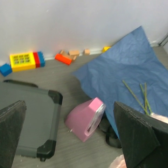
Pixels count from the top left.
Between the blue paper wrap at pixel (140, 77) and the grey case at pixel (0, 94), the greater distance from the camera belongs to the blue paper wrap.
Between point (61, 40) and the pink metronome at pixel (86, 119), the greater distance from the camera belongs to point (61, 40).
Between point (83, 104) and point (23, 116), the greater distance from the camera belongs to point (83, 104).
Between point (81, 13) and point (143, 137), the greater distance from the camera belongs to point (81, 13).
